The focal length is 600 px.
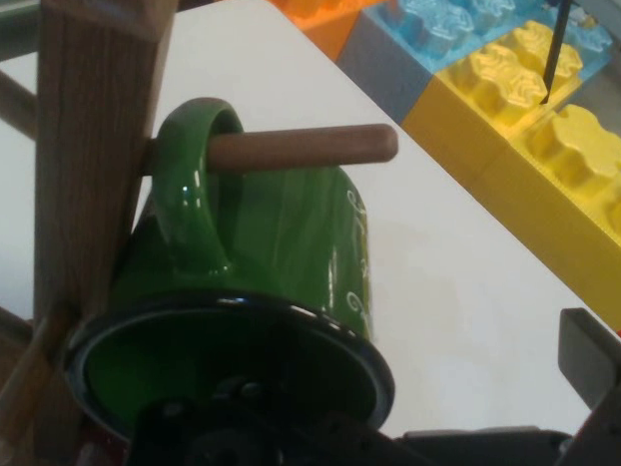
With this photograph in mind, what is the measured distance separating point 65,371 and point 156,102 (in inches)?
3.04

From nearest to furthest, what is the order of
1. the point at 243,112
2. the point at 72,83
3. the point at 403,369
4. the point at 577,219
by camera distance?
the point at 72,83 → the point at 403,369 → the point at 243,112 → the point at 577,219

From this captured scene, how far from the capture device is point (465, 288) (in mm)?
543

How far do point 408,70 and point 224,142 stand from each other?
32.68 inches

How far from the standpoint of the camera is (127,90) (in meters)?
0.12

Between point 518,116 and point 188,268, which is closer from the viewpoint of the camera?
point 188,268

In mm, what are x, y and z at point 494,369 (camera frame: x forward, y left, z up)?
(504, -153, -114)

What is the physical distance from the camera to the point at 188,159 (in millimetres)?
141

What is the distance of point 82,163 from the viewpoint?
0.456ft

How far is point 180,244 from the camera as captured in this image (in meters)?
0.14

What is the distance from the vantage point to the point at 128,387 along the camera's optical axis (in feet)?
0.60

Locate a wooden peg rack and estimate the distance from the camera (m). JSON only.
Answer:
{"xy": [84, 145], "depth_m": 0.134}

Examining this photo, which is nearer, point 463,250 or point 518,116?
point 463,250

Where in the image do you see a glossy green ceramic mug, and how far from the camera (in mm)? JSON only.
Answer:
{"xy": [284, 254], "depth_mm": 159}

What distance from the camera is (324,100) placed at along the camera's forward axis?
0.62 meters

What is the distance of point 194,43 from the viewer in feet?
1.94

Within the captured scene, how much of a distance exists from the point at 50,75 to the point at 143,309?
0.06 m

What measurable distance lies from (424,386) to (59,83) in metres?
0.40

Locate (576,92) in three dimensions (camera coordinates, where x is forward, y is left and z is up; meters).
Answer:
(1.076, -0.470, 0.249)
